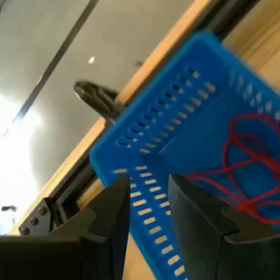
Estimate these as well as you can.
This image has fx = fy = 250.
The side offset from the fingertips to the blue basket at (221, 140) works out to 0.056 metres right.
Along the tool axis, the blue basket at (221, 140) sits beyond the tool tip by 0.076 metres.
